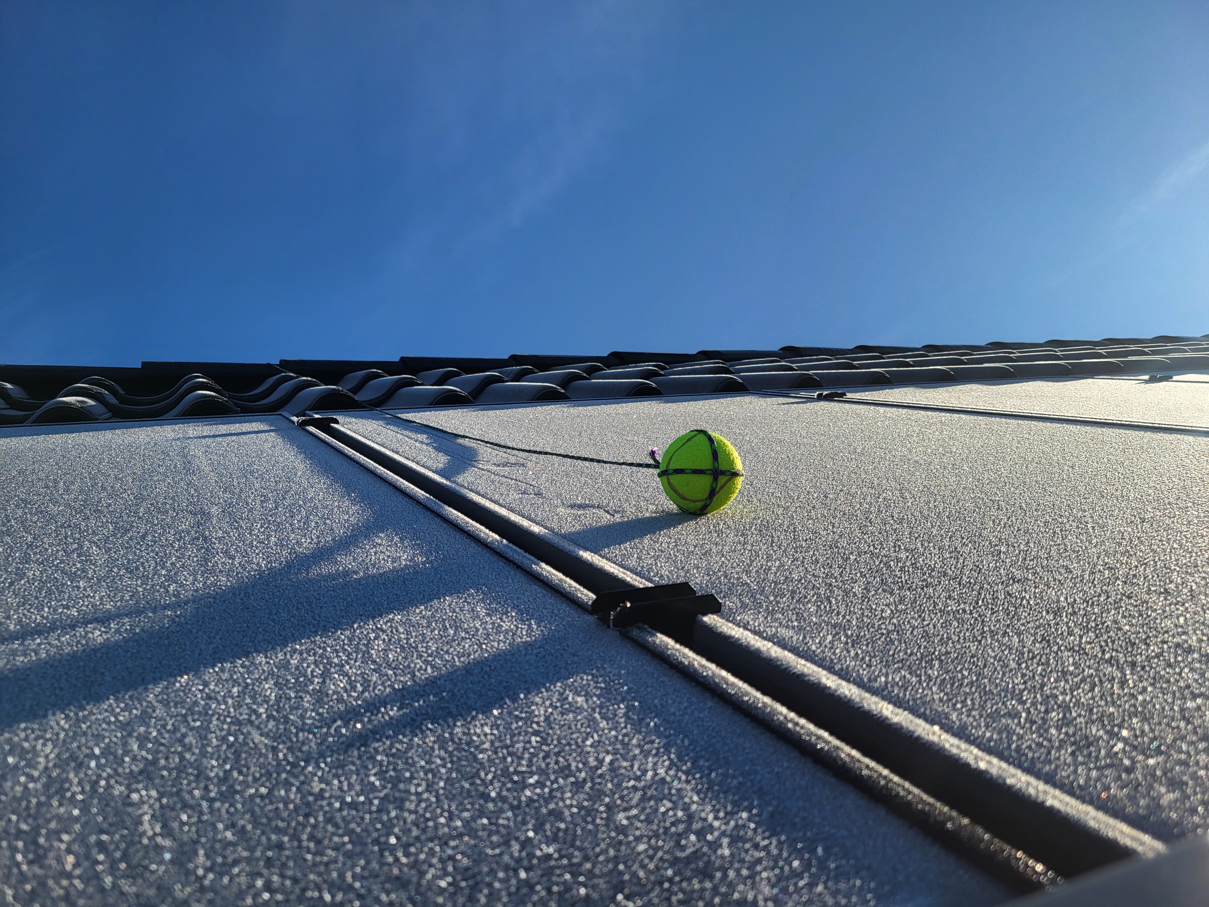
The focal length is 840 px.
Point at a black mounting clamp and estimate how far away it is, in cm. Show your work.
Pixel: (656, 609)
Opposite edges: (591, 607), (721, 609)
Size in pixels = √((721 − 591)² + (609 − 607)²) = 130 px
Physical size ≈ 7.4 cm
Depth = focal length × physical size ÷ size in pixels = 840 × 7.4 ÷ 130 = 47.8 cm
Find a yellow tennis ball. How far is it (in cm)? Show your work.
Pixel: (700, 472)
Opposite edges: (687, 433), (715, 511)
Size in pixels = √((715 − 687)² + (511 − 433)²) = 83 px
Physical size ≈ 6.6 cm
Depth = focal length × physical size ÷ size in pixels = 840 × 6.6 ÷ 83 = 66.8 cm
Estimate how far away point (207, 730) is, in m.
0.392
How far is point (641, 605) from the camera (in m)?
0.472
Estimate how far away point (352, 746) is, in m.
0.380
